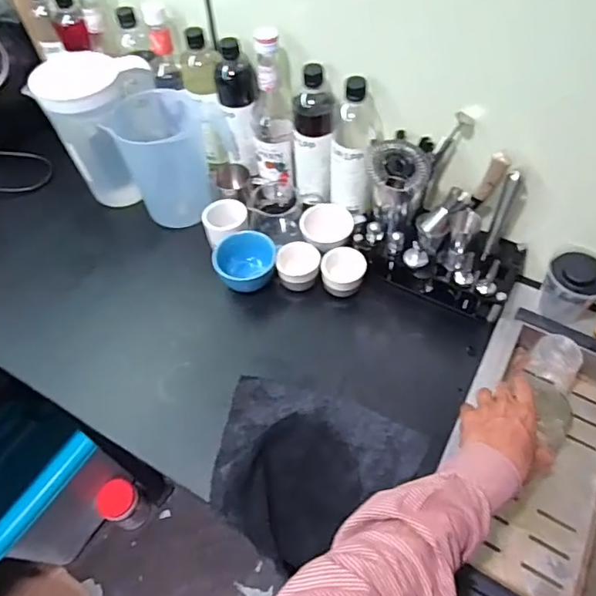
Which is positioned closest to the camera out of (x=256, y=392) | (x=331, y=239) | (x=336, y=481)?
(x=336, y=481)

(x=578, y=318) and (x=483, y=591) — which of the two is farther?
(x=578, y=318)

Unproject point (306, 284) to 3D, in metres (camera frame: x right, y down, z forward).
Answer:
(0.014, -0.022, 0.797)

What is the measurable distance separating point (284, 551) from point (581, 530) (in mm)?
368

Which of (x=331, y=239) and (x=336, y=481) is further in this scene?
(x=331, y=239)

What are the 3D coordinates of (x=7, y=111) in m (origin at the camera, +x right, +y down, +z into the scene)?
(-0.573, -0.370, 0.992)

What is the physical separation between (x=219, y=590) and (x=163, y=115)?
134.5 centimetres

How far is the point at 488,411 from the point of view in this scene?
573 mm

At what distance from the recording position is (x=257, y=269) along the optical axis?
2.652 feet

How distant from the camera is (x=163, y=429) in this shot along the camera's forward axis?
700mm

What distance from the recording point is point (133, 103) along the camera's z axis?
2.566ft

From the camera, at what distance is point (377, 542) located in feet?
1.35

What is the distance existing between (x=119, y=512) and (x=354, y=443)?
0.96m

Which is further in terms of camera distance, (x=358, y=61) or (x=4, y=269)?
(x=4, y=269)

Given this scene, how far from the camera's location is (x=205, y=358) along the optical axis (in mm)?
760

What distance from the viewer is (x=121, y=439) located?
684 mm

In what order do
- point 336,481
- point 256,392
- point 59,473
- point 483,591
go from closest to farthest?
point 483,591 < point 336,481 < point 256,392 < point 59,473

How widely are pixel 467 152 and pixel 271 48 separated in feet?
0.99

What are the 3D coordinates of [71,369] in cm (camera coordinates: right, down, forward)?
(-32.3, 10.1, 74.0)

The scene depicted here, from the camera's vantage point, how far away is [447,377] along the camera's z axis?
27.41 inches

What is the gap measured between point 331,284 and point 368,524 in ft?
1.26

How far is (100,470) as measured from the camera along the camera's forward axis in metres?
1.43

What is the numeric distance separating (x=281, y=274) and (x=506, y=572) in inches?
18.93
